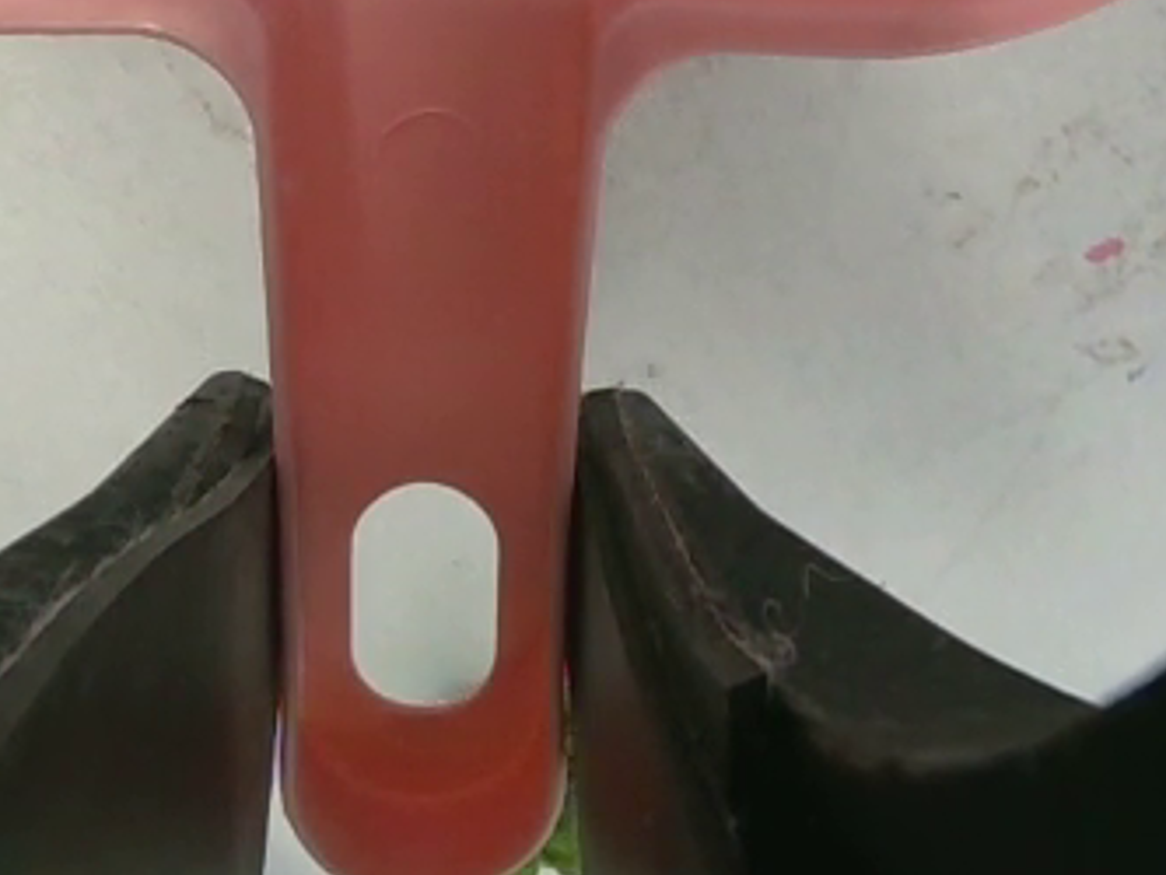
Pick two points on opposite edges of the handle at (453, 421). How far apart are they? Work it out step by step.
True size ≈ 2.3 cm
Opposite edges: (278, 426), (572, 419)
Apparent size = √((572 - 278)² + (426 - 419)²) = 294 px
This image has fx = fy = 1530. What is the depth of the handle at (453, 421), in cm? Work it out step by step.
Distance = focal length · true size / apparent size = 1530 · 2.3 / 294 = 12.0 cm
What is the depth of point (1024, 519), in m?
0.251
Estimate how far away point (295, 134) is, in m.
0.111
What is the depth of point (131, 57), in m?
0.193
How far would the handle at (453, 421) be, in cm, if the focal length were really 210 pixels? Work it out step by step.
Distance = focal length · true size / apparent size = 210 · 2.3 / 294 = 1.6 cm
